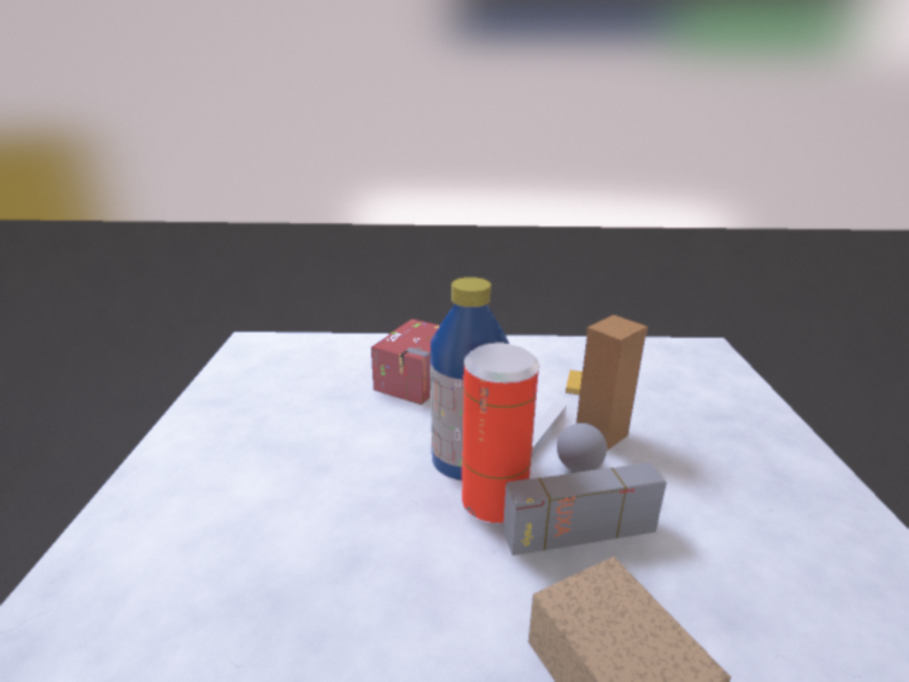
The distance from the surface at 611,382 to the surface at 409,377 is 20 cm.
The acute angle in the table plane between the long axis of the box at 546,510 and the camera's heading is 78°.
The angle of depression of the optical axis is 26°.
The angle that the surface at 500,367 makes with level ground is 2°.
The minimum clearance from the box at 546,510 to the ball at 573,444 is 4 cm.
